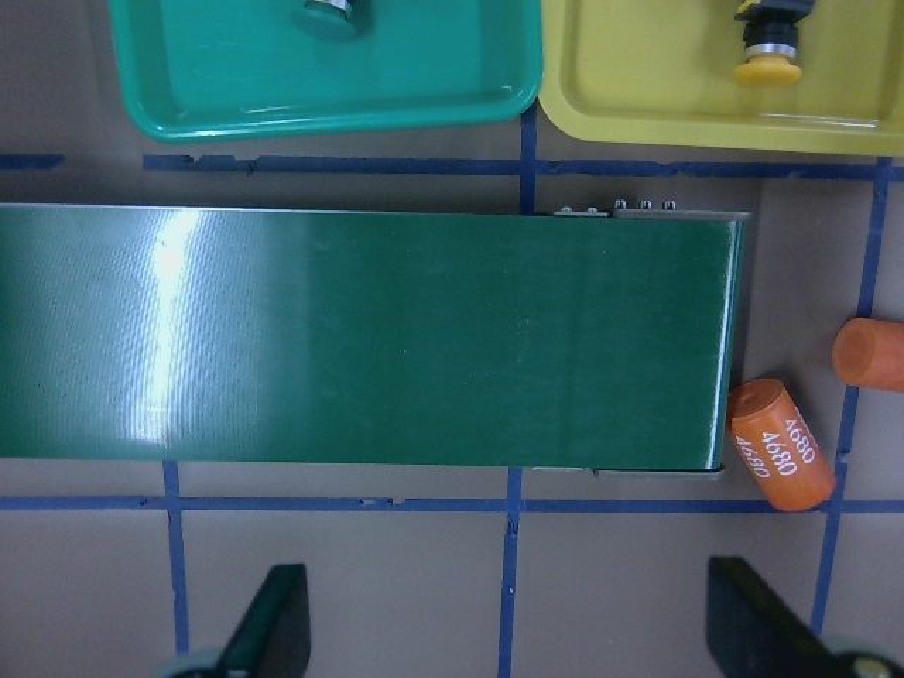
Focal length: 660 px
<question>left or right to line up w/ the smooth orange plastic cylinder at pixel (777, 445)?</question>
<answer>right</answer>
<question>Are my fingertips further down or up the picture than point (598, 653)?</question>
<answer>Up.</answer>
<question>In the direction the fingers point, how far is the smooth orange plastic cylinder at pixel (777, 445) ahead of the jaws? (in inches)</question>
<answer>About 10 in.</answer>
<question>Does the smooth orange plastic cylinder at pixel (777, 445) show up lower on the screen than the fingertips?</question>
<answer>No.</answer>
